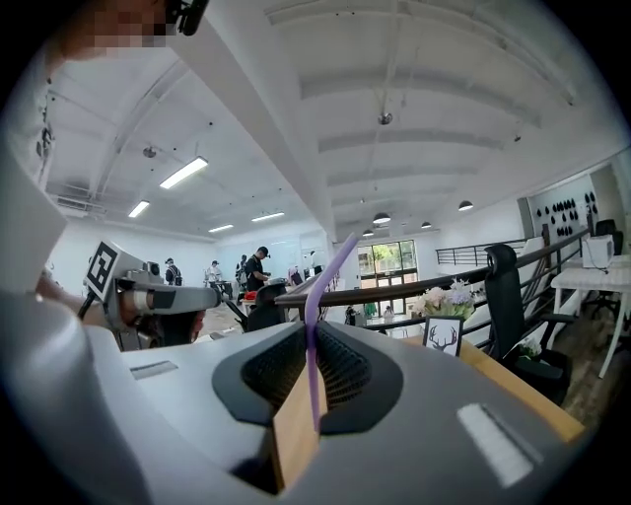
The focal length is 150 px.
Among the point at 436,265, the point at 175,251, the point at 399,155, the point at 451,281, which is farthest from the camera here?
the point at 436,265

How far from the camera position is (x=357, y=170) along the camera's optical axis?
13.152 feet

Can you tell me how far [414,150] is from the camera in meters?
3.057

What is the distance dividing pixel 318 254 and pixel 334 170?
3279mm

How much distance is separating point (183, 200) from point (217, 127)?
11.599 feet

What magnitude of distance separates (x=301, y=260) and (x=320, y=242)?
1.115 metres

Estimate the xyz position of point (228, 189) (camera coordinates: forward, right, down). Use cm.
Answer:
(421.6, -279.8, -195.4)

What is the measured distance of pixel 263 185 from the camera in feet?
14.398

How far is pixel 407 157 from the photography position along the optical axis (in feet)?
11.036

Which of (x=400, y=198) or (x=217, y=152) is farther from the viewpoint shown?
(x=400, y=198)

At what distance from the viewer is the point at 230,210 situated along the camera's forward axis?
18.294 ft

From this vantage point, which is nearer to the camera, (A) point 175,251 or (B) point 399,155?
(B) point 399,155

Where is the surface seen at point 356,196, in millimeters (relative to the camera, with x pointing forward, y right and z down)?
(5524, 1619, -2100)

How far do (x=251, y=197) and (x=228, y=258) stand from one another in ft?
9.677

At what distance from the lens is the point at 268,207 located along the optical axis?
5.852 meters

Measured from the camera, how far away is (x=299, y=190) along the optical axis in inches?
76.38

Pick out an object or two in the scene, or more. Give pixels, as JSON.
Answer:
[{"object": "straw", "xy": [314, 336]}]

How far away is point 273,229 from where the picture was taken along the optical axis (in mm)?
6188
